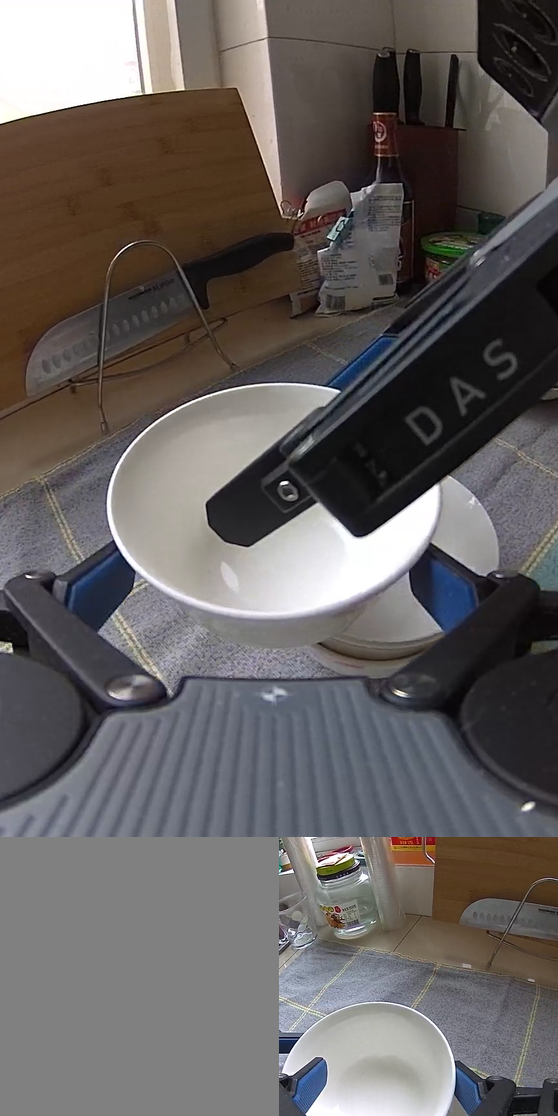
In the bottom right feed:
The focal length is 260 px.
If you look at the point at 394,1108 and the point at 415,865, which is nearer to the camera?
the point at 394,1108

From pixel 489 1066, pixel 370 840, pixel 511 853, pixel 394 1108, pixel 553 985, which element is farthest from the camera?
pixel 370 840

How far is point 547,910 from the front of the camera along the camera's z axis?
12.04 inches

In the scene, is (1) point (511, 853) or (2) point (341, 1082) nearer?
(2) point (341, 1082)

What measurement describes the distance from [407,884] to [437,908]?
131 millimetres

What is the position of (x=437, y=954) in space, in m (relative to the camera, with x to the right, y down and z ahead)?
(0.031, -0.035, 0.420)

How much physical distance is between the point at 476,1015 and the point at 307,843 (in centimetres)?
43.8

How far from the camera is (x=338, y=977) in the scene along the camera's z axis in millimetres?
408

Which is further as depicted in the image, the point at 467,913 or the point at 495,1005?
the point at 467,913

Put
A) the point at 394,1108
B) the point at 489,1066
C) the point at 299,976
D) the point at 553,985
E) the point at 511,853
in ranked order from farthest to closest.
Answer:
the point at 299,976, the point at 553,985, the point at 511,853, the point at 489,1066, the point at 394,1108

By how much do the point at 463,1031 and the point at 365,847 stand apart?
0.322m

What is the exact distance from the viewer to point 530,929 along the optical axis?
33.0cm

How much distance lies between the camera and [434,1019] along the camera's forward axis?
0.326 metres

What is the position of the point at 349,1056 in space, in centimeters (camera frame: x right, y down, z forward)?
(-4.1, 4.7, 14.8)

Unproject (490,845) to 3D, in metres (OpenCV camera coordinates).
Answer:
(0.102, -0.179, 0.319)

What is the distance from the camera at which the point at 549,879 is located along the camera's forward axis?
0.275 m

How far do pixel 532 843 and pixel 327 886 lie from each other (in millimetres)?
341

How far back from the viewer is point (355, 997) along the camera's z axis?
365 millimetres

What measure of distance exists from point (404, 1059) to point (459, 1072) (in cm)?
3.9

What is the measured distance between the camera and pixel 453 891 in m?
0.367

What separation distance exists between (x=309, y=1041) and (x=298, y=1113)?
0.086 meters

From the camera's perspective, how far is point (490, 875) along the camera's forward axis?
334 mm

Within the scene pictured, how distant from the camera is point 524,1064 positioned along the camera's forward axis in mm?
265
